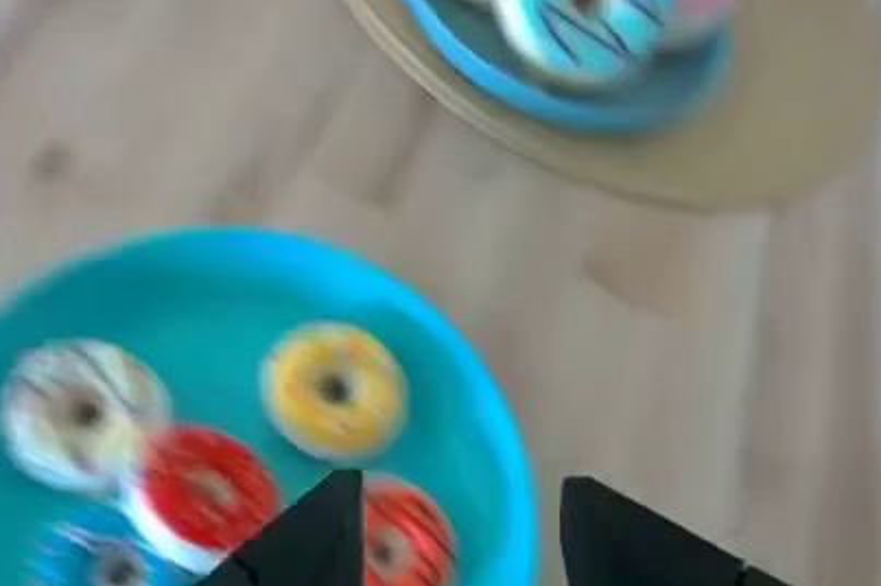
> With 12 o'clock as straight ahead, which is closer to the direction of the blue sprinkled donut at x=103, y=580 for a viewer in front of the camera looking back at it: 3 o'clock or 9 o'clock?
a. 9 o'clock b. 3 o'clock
b
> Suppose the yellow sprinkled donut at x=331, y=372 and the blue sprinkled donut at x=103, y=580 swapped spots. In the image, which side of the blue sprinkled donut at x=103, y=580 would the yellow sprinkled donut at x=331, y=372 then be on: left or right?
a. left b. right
a
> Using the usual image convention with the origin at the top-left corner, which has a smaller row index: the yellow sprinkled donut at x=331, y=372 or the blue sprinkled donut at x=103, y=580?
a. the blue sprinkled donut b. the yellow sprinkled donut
b
